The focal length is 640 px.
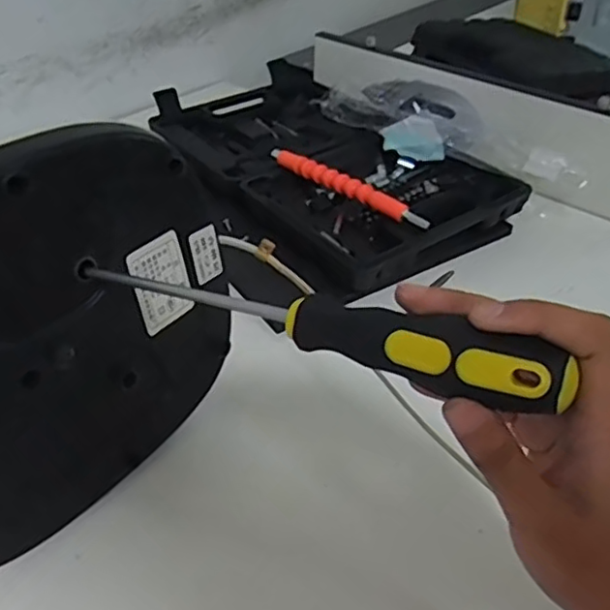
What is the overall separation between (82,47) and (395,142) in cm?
35.3

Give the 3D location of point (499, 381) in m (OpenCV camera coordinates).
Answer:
(0.065, 0.025, 0.213)

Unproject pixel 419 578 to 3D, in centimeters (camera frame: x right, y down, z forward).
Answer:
(5.8, 13.8, 32.1)

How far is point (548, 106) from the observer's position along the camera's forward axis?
0.585 m

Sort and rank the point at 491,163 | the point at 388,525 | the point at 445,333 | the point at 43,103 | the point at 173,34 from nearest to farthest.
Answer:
the point at 445,333
the point at 388,525
the point at 491,163
the point at 43,103
the point at 173,34

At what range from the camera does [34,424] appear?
0.304 m

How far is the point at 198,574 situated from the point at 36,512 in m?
0.086

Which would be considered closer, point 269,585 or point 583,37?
point 269,585

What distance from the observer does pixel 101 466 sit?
0.340 meters

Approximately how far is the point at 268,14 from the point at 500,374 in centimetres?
78.5

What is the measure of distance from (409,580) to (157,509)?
0.139m

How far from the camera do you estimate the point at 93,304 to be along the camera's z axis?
31.0cm

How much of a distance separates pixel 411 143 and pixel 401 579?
41.4 centimetres

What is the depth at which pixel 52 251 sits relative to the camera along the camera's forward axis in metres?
0.288

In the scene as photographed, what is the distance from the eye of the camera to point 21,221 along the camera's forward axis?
27.4 centimetres

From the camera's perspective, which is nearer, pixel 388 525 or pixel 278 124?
pixel 388 525

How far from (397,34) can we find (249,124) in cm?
62.2

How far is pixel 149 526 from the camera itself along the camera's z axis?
343mm

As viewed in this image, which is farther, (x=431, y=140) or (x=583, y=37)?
(x=583, y=37)

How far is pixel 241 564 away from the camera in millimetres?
326

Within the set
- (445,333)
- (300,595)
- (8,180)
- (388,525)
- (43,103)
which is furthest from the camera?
(43,103)

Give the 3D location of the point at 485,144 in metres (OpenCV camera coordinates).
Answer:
(0.168, -0.149, 0.593)

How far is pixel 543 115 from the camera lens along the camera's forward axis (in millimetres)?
596
